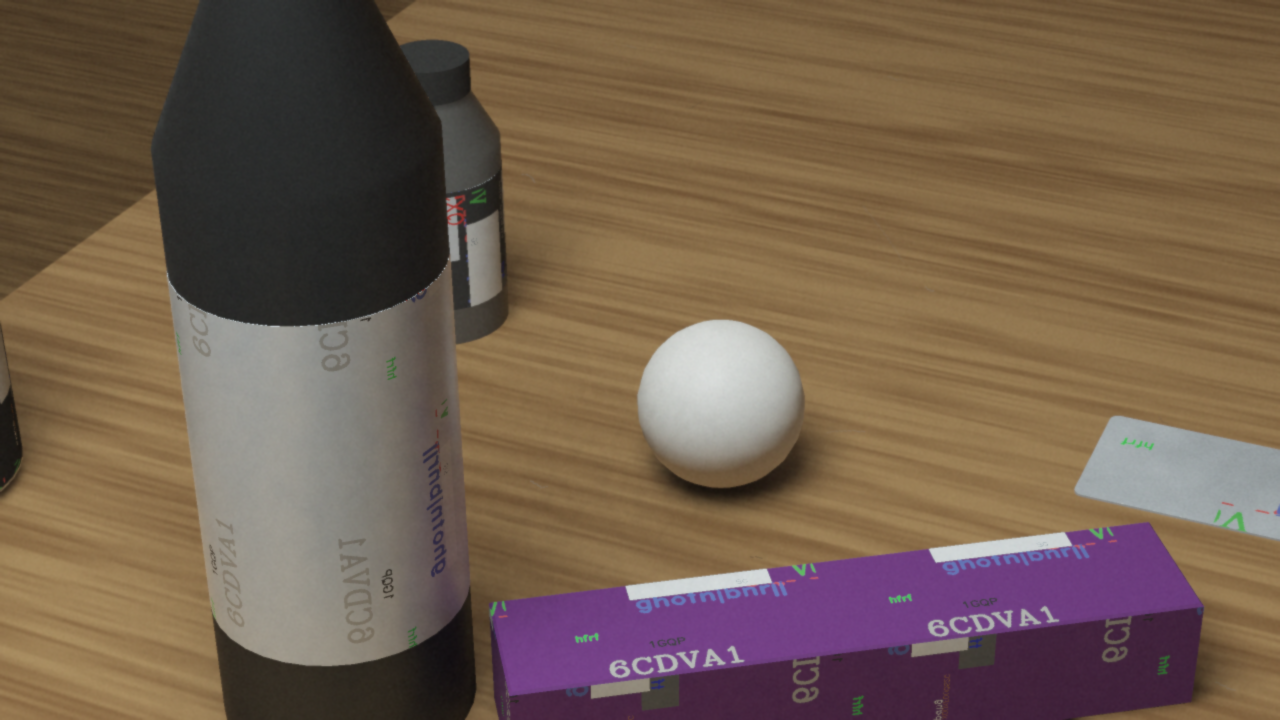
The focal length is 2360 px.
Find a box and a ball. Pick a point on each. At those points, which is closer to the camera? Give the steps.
Box: at (868, 638), depth ≈ 67.4 cm
Ball: at (721, 403), depth ≈ 77.2 cm
Compare the depths: 67.4 < 77.2
Answer: box
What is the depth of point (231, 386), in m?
0.620
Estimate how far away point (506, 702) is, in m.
0.668
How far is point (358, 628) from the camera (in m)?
0.657
